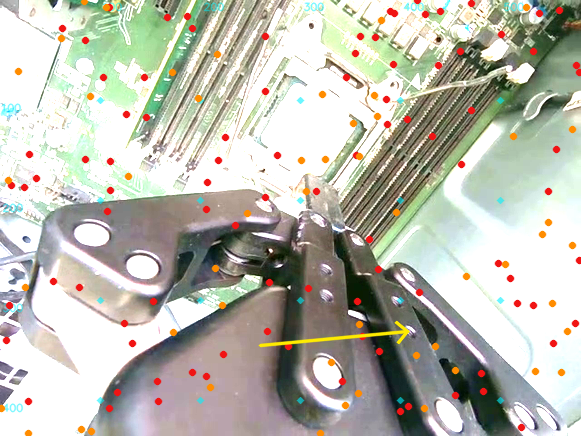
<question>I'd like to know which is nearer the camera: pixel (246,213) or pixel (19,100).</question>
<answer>pixel (246,213)</answer>
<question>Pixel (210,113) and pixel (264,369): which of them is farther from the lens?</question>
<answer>pixel (210,113)</answer>
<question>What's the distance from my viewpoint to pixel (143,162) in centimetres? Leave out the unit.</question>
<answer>19.8</answer>
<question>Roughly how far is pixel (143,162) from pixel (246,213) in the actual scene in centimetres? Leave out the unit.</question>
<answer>11.7</answer>
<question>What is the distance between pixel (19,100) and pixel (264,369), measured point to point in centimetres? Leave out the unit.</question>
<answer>21.1</answer>
